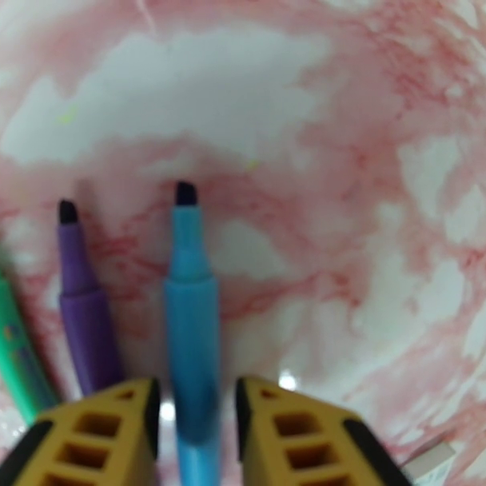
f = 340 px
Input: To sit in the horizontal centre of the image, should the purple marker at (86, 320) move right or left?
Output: right
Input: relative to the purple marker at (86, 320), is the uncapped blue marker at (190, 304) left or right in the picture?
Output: right
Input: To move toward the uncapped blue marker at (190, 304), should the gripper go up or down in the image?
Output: up
